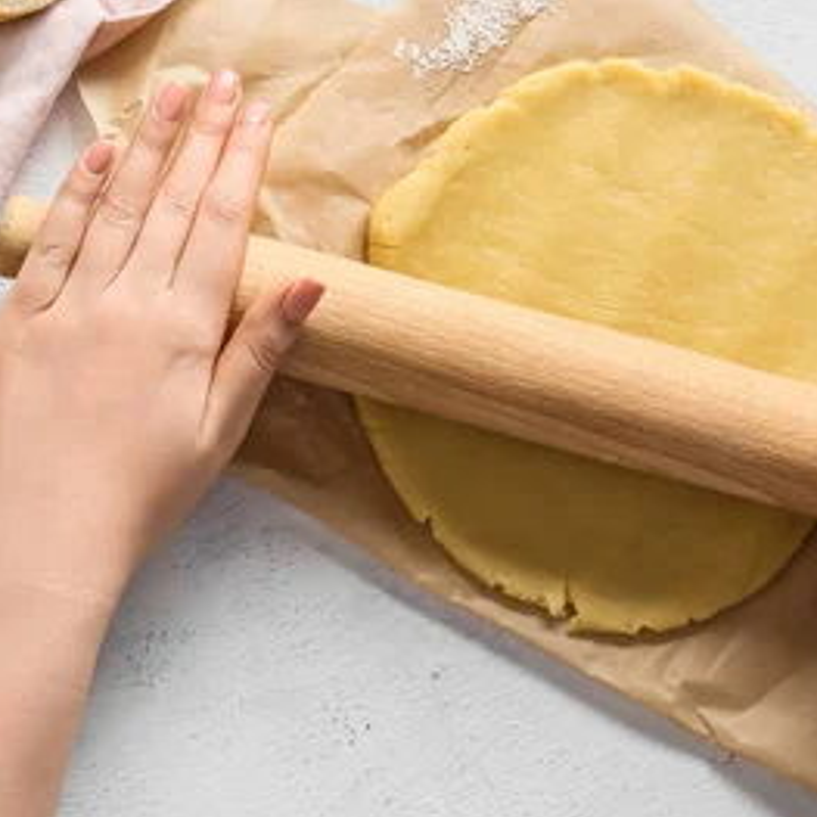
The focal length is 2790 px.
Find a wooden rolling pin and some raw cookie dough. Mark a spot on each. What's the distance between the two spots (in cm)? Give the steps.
Wooden rolling pin: at (597, 386), depth: about 90.2 cm
Raw cookie dough: at (650, 268), depth: about 95.3 cm
Offset across the image: about 4.5 cm
Depth offset = 95.3 - 90.2 = 5.1 cm
Distance = sqrt(offset across the image^2 + depth offset^2) = sqrt(4.5^2 + 5.1^2) = 6.8 cm
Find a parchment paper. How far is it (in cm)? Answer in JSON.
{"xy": [389, 119], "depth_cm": 96.2}
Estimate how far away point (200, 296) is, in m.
0.91
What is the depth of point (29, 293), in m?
0.92
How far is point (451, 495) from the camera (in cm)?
94.8
